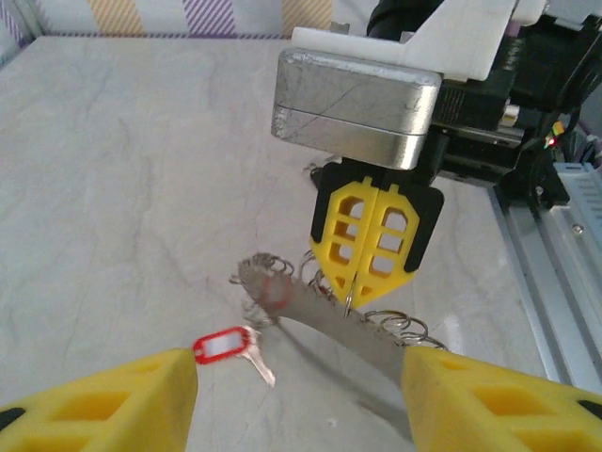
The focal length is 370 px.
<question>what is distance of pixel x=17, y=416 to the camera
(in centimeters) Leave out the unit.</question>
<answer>6.1</answer>
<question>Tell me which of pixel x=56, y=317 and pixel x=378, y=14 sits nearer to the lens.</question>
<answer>pixel x=378, y=14</answer>
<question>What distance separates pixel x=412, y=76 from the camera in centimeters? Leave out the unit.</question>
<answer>8.5</answer>
